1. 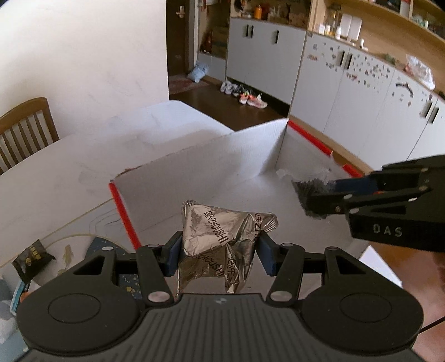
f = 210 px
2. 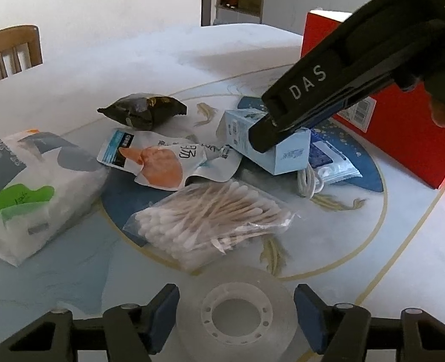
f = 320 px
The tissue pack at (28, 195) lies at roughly 17.8 cm from the camera.
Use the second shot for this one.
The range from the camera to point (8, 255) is 17.1 cm.
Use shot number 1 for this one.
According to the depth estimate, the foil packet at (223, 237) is 12.6 cm from the camera.
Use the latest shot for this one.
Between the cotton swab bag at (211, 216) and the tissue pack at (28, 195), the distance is 11.9 cm.
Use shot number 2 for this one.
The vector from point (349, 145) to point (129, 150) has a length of 20.2 cm.
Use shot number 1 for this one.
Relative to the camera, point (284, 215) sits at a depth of 31.2 cm.
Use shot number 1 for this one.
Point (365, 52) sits 104.2 cm from the camera.
